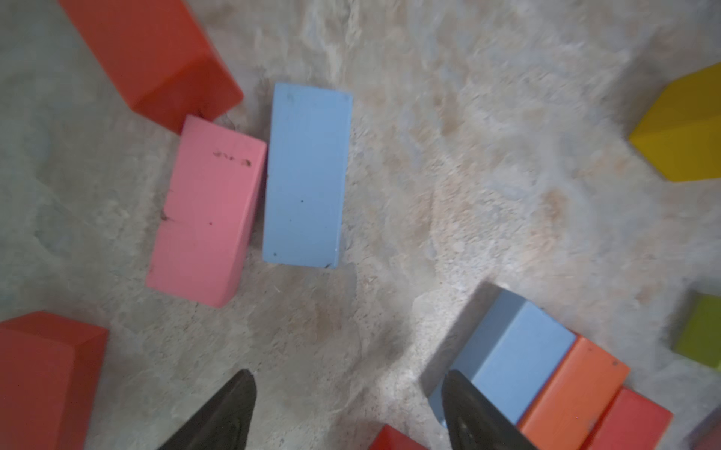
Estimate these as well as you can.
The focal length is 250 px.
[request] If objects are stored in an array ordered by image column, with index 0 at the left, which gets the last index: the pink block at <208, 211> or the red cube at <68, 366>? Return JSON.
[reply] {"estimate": "the pink block"}
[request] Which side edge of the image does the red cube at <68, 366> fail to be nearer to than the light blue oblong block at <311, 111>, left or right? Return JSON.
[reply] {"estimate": "right"}
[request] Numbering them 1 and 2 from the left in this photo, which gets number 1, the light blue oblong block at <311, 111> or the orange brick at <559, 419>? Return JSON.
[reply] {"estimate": "the light blue oblong block"}
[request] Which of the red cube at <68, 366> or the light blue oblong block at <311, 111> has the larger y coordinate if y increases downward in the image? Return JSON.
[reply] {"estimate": "the red cube"}
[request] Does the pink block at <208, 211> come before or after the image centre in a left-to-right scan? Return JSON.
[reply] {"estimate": "before"}
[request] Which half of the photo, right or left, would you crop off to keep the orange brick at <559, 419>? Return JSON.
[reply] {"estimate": "left"}
